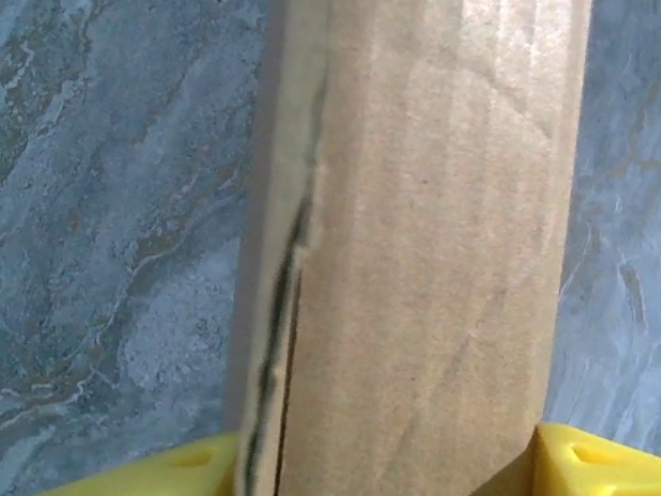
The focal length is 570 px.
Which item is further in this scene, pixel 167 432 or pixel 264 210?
pixel 167 432

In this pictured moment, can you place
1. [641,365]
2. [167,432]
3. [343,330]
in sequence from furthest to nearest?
[167,432] > [641,365] > [343,330]

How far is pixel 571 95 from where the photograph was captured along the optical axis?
0.084 m

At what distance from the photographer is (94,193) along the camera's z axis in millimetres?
274

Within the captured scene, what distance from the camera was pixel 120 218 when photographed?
0.889ft

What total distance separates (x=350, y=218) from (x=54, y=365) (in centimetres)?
24.6

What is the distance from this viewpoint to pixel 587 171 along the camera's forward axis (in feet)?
0.749

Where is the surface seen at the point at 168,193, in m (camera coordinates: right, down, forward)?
(-0.073, -0.025, 0.267)

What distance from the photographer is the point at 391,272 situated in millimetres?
76

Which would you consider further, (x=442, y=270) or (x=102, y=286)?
(x=102, y=286)

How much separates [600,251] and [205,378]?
0.586ft

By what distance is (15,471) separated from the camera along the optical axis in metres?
0.277

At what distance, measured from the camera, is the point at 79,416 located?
272mm

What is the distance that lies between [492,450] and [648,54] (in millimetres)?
210

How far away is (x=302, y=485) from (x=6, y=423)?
10.13 inches

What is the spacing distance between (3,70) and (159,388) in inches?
6.69

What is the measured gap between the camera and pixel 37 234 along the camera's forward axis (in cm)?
28.0

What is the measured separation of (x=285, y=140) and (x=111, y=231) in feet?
0.712

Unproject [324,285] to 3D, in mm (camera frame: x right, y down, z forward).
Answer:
(-1, 5, 75)

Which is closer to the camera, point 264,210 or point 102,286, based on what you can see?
point 264,210

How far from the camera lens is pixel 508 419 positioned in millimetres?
82

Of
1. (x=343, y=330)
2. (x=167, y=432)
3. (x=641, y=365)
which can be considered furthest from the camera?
(x=167, y=432)

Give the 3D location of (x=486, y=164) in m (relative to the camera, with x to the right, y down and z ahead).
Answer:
(0.022, -0.012, 0.080)
